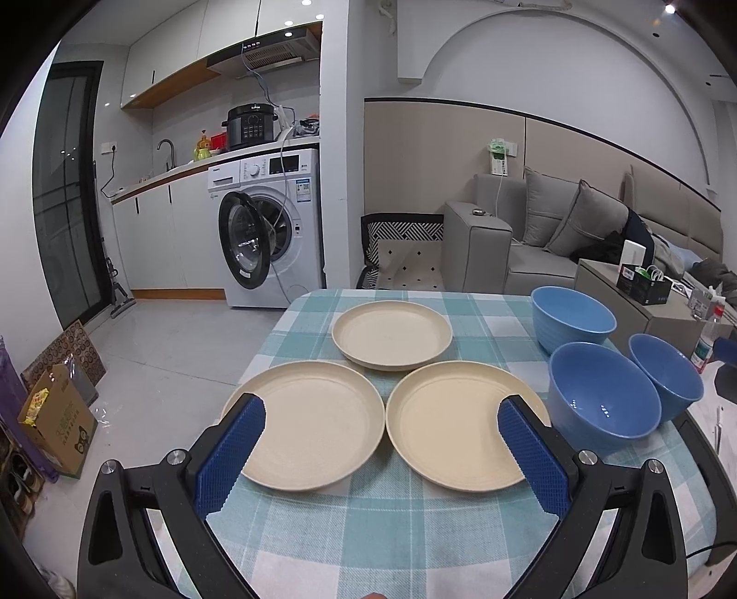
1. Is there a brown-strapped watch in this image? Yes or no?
no
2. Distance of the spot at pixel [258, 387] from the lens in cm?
about 35 cm
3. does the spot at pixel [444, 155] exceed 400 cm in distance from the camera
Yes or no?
no
